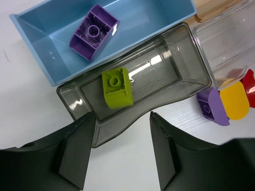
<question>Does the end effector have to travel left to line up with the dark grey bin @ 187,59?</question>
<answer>no</answer>
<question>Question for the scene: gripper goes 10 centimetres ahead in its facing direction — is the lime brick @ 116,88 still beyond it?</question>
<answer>no</answer>
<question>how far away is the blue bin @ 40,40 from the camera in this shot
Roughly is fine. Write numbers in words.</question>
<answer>seventeen centimetres</answer>
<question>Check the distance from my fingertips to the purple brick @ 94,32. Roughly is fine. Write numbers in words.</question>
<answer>eleven centimetres</answer>
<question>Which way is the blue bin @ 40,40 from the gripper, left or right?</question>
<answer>left</answer>
